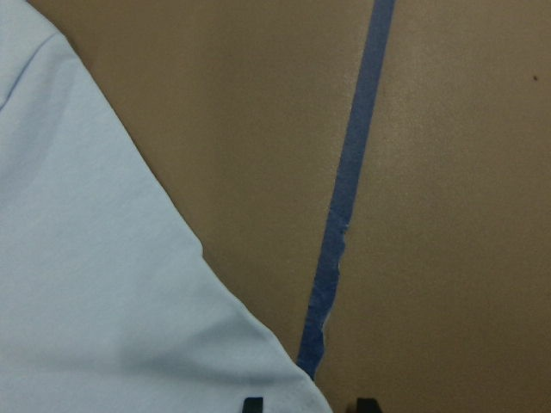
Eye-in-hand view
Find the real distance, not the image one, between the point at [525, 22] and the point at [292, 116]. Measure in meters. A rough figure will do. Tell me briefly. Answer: 0.12 m
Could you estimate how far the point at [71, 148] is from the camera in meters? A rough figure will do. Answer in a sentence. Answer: I'd estimate 0.19 m.
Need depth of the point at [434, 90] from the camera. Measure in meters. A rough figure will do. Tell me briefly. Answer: Looks like 0.19 m.
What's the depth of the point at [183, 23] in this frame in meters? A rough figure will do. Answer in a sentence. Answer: It's 0.20 m away.
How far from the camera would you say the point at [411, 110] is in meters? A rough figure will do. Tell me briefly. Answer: Roughly 0.19 m from the viewpoint.
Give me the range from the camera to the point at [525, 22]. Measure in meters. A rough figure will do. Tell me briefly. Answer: 0.19 m from the camera.
